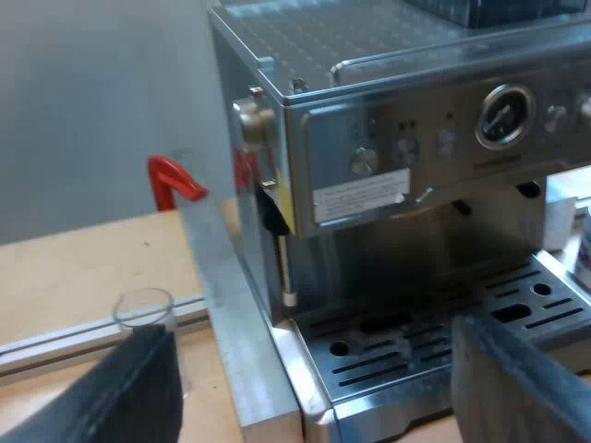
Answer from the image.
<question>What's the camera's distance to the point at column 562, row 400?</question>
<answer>About 8.1 centimeters.</answer>
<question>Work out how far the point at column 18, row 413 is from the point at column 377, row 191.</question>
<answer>About 43.2 centimeters.</answer>
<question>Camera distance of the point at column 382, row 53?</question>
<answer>About 38.9 centimeters.</answer>
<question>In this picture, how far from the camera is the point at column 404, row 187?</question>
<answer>About 38.4 centimeters.</answer>
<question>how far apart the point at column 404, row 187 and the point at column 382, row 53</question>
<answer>About 9.5 centimeters.</answer>
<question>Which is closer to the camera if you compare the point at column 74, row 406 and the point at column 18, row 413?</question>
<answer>The point at column 74, row 406.</answer>
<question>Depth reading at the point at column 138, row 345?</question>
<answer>About 10.3 centimeters.</answer>
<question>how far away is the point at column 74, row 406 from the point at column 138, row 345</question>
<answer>About 2.0 centimeters.</answer>
